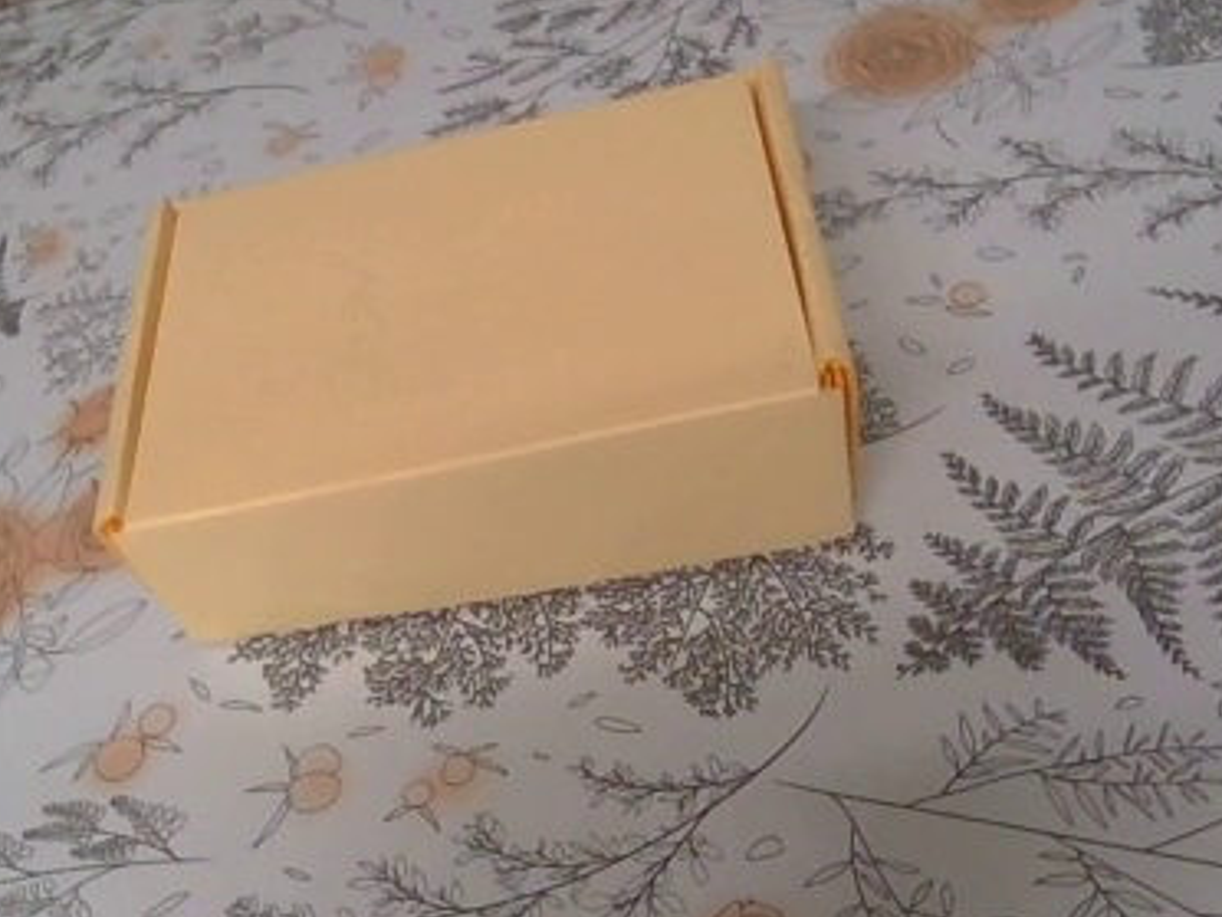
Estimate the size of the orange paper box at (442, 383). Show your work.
Actual size: about 15.1 cm
Edge pixels: (107, 460), (835, 295)
Size in the image = sqrt((835 - 107)^2 + (460 - 295)^2) = 746 px
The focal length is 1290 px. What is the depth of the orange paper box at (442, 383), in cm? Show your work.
Distance from the camera = focal length * actual size / size in the image = 1290 * 15.1 / 746 = 26.1 cm
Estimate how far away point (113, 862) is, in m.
0.264
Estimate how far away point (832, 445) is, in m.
0.245
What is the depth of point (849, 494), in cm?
25.6
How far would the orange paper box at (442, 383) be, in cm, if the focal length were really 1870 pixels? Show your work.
Distance from the camera = focal length * actual size / size in the image = 1870 * 15.1 / 746 = 37.9 cm
